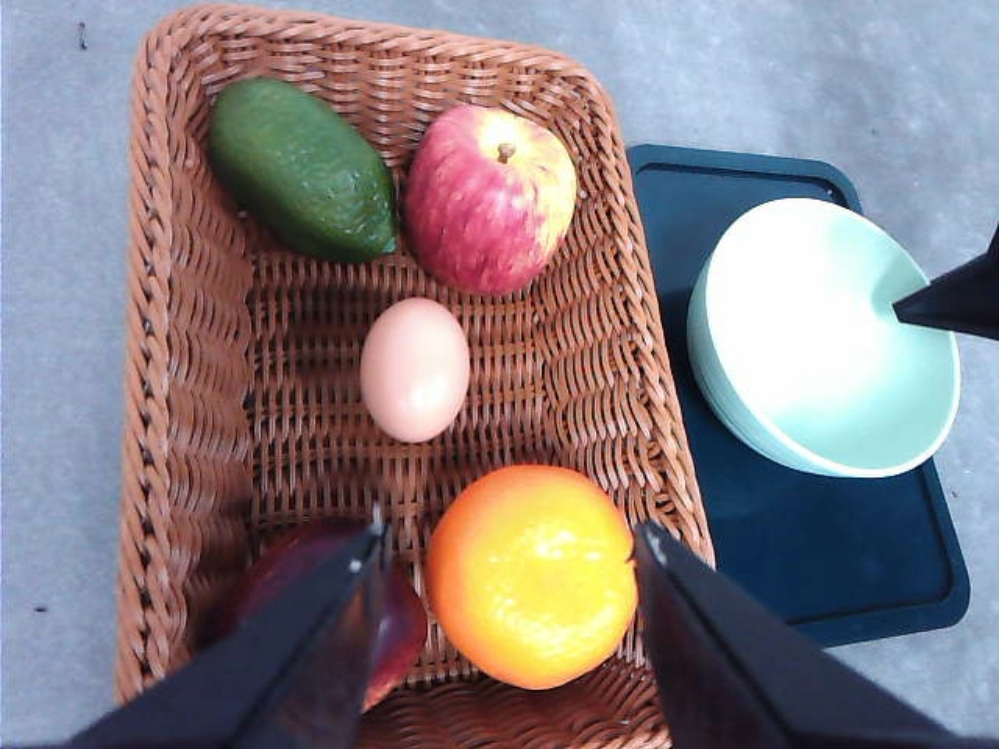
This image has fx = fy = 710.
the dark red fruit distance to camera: 226 mm
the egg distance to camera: 270 mm
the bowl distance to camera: 387 mm
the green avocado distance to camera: 270 mm
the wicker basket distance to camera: 242 mm
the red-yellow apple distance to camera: 270 mm
